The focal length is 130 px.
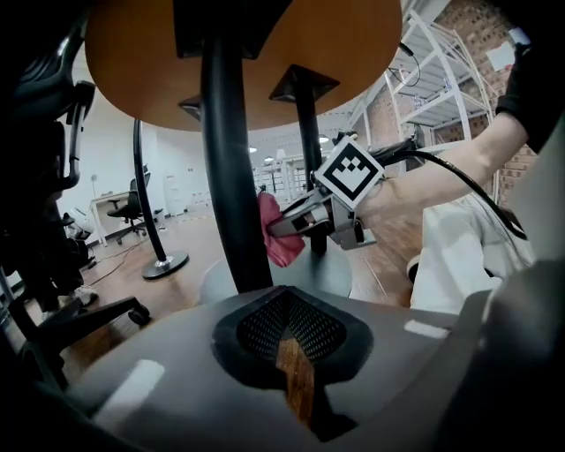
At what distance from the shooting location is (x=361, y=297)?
12.49 inches

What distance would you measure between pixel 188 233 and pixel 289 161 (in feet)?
6.51

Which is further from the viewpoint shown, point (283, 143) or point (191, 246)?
point (283, 143)

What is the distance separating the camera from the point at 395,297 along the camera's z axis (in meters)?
0.28

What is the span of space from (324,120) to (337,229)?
505.2 cm

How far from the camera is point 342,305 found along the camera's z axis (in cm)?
7.2

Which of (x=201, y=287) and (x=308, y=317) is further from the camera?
(x=201, y=287)

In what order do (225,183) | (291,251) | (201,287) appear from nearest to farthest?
1. (225,183)
2. (291,251)
3. (201,287)

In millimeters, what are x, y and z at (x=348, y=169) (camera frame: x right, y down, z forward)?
(74, -62, 143)

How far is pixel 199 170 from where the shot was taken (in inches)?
149.60

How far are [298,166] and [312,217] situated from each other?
255.3 centimetres

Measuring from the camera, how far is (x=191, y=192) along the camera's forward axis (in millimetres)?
3576

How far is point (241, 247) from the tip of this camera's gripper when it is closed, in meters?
0.12

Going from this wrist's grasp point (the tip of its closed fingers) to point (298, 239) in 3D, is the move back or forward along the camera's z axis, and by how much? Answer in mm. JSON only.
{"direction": "forward", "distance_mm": 129}

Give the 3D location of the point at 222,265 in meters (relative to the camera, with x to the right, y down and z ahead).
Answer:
(-0.294, 0.203, 0.572)

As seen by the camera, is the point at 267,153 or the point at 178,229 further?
the point at 267,153

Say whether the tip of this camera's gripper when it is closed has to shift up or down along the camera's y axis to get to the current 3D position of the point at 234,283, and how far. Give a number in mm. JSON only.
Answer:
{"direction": "down", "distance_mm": 172}

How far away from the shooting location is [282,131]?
14.242ft

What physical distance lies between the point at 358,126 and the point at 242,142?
187.51 inches

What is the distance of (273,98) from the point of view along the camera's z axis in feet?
1.55

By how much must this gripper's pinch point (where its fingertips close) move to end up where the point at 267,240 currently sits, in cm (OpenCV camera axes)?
(-4.0, -2.0, 12.1)

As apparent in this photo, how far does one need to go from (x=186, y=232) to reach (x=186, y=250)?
0.57m

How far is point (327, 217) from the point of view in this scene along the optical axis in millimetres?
189

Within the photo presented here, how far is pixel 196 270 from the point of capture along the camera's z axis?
0.54 metres

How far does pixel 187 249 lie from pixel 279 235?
35.35 inches

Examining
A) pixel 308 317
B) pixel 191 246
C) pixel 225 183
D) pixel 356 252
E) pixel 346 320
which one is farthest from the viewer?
pixel 191 246

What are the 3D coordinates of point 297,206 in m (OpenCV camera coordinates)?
(0.023, -0.030, 0.255)
